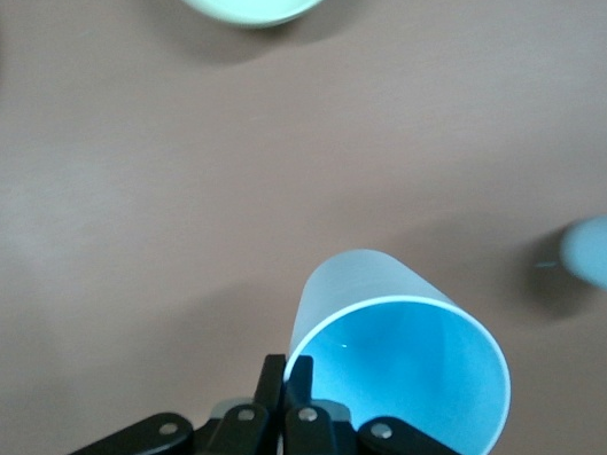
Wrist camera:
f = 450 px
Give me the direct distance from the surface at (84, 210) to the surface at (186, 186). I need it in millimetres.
I get 80 mm.

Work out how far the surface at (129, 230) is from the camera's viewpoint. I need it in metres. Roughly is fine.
0.35 m or so.

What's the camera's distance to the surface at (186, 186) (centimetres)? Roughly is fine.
35 cm or so.

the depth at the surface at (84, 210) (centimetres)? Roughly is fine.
The camera is 34 cm from the surface at (84, 210).

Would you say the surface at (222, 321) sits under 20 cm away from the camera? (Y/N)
N

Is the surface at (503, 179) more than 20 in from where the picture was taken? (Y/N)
N

